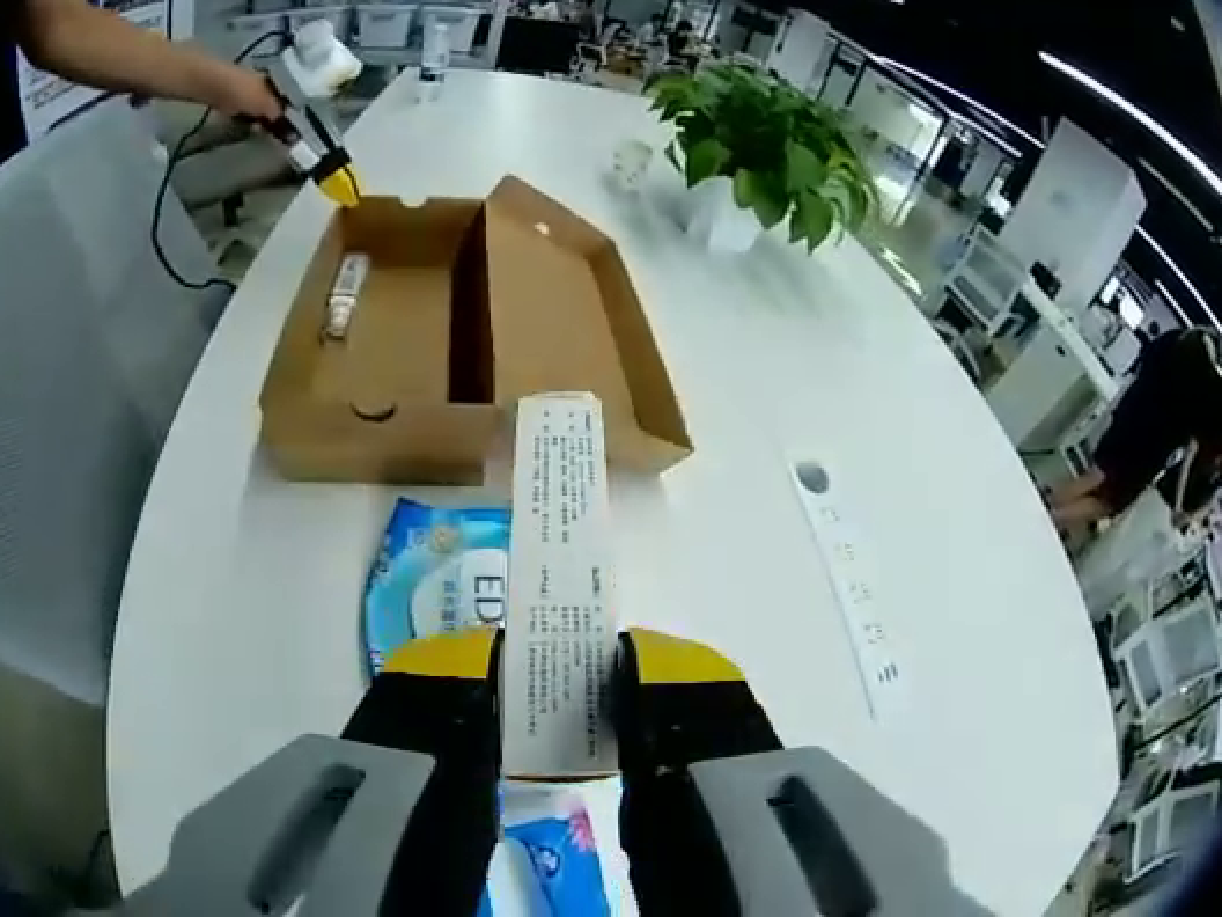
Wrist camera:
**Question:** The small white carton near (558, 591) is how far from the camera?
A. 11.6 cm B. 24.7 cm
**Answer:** A.

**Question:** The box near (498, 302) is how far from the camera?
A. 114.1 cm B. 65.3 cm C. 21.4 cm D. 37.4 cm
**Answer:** D.

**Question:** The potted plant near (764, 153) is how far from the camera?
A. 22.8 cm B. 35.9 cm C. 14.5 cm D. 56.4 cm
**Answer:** D.

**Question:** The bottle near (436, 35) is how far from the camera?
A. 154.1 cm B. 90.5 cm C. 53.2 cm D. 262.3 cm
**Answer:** B.

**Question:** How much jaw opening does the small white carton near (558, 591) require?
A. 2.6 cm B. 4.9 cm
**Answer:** A.

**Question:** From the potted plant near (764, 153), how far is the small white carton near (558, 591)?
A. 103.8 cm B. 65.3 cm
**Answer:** B.

